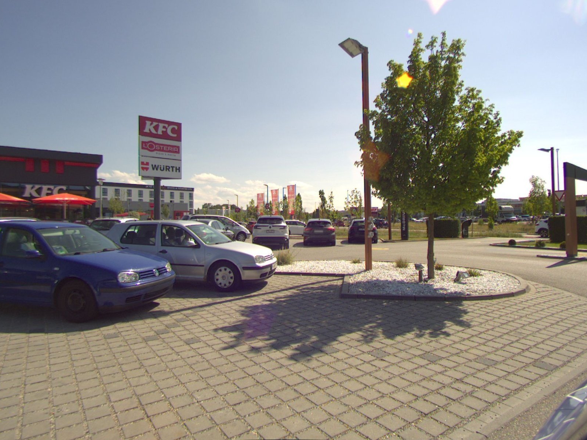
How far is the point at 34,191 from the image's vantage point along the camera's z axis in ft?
95.2

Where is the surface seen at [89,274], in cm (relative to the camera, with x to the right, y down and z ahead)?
(-292, 76, 517)

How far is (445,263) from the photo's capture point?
10834mm

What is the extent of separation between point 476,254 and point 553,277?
5.66 meters

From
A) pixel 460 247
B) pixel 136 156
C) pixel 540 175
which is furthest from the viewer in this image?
pixel 136 156

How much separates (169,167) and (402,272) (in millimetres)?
64816

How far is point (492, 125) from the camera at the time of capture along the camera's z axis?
7.65 meters

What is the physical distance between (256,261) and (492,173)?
5222mm

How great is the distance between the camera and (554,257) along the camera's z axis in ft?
43.3

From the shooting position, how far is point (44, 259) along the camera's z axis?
5.41 m

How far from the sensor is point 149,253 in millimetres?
6469

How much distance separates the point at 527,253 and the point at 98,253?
1514 cm

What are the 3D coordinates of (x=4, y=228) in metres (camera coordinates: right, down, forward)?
(-4.63, 0.13, 5.76)

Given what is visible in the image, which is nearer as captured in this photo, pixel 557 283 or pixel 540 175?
pixel 557 283

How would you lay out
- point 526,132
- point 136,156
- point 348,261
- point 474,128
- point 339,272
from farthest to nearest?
point 136,156
point 348,261
point 339,272
point 474,128
point 526,132

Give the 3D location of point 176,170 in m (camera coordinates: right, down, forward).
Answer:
(-22.13, -9.01, 68.58)

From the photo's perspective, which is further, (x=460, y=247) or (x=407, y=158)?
(x=460, y=247)

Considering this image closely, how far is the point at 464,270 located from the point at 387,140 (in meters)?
3.86

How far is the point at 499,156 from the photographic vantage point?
689cm

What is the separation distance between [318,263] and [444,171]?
497cm

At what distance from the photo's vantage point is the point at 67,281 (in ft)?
17.5

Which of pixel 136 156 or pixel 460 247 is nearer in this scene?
pixel 460 247

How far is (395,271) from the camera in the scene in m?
9.24
